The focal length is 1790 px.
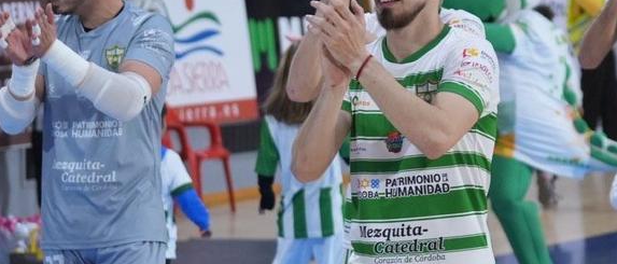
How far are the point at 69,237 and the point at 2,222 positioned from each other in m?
5.88

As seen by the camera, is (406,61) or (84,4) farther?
(84,4)

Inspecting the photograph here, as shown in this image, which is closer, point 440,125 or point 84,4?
point 440,125

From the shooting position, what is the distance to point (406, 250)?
188 inches

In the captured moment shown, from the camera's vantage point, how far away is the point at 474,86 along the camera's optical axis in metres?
4.71

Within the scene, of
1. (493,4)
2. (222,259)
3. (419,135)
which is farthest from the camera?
(222,259)

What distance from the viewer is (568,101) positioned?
11.7 m

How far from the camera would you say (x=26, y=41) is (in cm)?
595

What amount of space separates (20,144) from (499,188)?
4.74 meters

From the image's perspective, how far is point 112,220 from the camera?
6.18 metres

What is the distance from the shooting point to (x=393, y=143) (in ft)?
15.7

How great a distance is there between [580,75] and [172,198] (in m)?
9.96

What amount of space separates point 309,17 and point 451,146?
0.52 meters

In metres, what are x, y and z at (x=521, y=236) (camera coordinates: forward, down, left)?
(10.72, 0.63, -1.28)

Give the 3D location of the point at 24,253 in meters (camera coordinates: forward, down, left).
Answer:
(11.94, 0.81, 1.88)

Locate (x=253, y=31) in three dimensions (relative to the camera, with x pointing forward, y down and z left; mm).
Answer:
(16550, -926, 507)

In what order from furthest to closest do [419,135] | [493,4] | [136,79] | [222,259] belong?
[222,259] > [493,4] > [136,79] > [419,135]

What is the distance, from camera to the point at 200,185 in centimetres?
1540

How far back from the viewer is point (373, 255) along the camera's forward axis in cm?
483

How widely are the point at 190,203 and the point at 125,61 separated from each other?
203 cm

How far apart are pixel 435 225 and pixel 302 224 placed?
4.06 meters

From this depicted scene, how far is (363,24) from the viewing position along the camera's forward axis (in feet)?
14.3
